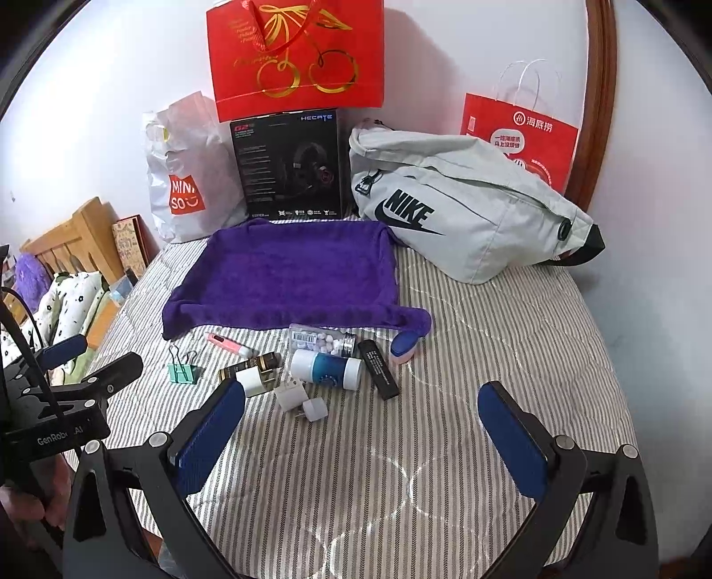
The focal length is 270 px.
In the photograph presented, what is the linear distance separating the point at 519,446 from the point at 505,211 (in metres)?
0.325

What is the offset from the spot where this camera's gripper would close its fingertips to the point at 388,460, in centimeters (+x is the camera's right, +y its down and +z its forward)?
(2.5, 12.2, 11.5)

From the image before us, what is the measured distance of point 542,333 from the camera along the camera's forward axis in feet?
1.134

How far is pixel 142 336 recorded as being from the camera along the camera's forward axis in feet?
1.154

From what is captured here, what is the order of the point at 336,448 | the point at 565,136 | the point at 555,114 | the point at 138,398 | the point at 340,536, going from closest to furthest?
1. the point at 340,536
2. the point at 336,448
3. the point at 138,398
4. the point at 565,136
5. the point at 555,114

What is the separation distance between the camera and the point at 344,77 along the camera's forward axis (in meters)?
0.330

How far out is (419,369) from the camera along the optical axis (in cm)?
31.9

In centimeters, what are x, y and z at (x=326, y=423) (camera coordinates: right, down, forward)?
(-3.8, 12.9, 27.4)

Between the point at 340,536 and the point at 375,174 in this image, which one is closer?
the point at 340,536

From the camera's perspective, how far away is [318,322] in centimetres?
35.0

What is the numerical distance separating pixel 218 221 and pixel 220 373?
358 millimetres

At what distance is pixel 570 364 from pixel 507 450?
33.7 centimetres

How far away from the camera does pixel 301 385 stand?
0.915 feet

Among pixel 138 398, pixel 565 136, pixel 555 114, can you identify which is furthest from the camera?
pixel 555 114

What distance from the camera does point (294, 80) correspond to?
1.097 ft

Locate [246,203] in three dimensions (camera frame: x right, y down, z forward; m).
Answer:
(-0.251, -0.217, 0.528)

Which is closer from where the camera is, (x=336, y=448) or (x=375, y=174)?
(x=336, y=448)

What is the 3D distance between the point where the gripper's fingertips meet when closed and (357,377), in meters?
0.159

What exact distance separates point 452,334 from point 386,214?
0.234 meters

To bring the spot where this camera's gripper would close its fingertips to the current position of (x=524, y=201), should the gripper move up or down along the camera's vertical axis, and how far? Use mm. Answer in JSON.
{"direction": "up", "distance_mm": 167}

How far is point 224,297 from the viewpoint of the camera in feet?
1.312

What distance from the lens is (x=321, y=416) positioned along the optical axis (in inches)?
10.69

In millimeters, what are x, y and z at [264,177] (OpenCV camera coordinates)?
(-196, -253, 484)

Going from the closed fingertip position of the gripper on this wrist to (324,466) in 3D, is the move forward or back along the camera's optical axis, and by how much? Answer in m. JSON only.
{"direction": "forward", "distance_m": 0.111}

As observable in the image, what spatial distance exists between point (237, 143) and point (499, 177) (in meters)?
0.463

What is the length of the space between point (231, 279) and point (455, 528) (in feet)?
1.549
